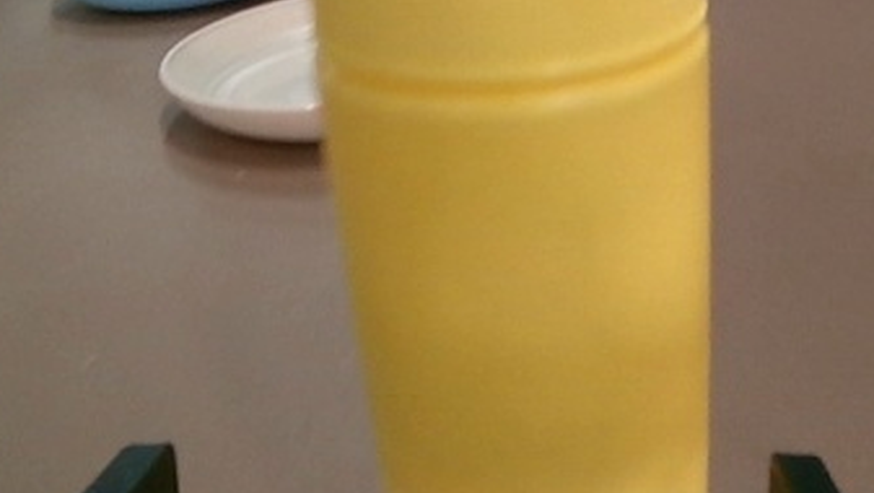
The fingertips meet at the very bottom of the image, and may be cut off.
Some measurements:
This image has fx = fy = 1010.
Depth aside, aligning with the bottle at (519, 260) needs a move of 0.3 inches right and 1.6 inches up.
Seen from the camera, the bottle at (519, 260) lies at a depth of 5.4 inches.
